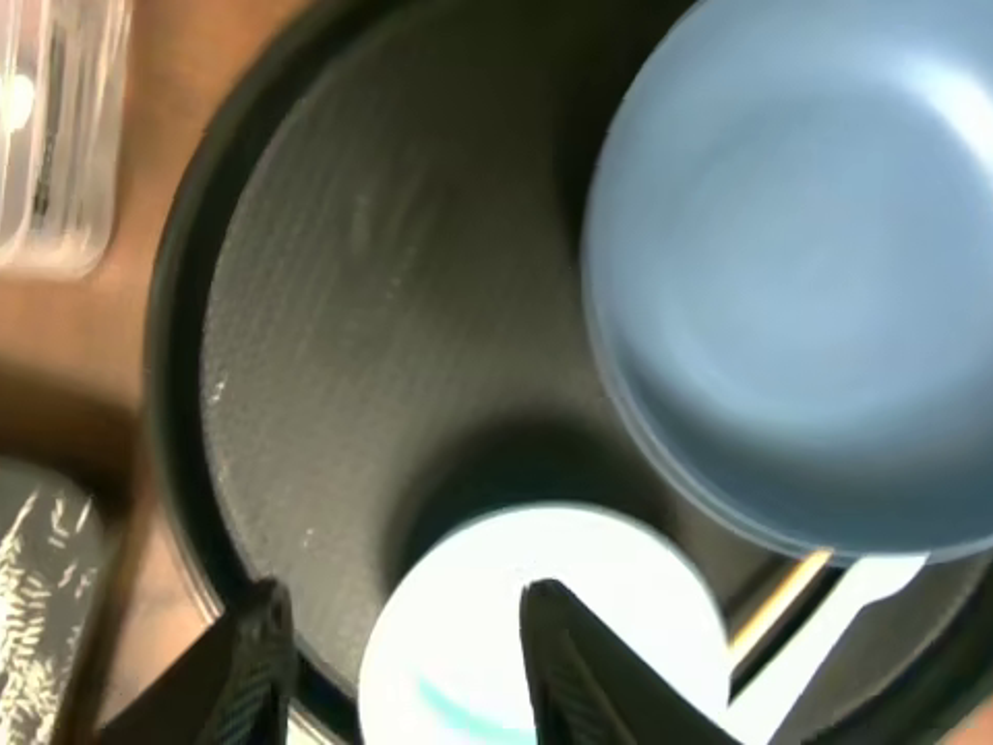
[request] Check whether the round black tray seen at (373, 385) lies right of the TCP.
[reply] No.
[request] How far ahead, along the approach direction, is the round black tray from the gripper fingers? A rough figure will do. Tell me briefly.
[reply] 16 centimetres forward.
